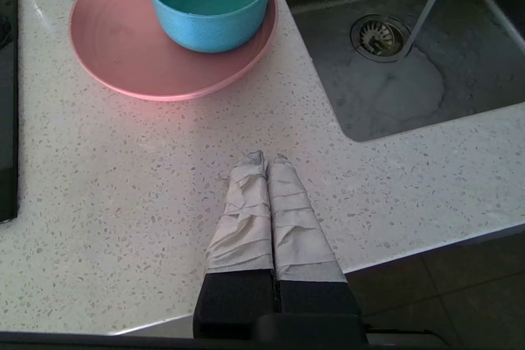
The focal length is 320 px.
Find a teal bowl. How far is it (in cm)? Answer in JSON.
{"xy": [210, 26], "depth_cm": 26.8}
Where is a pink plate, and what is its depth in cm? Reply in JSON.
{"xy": [137, 61], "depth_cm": 31.1}
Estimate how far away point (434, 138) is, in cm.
28.3
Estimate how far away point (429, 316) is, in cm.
101.0
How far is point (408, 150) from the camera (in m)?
0.278
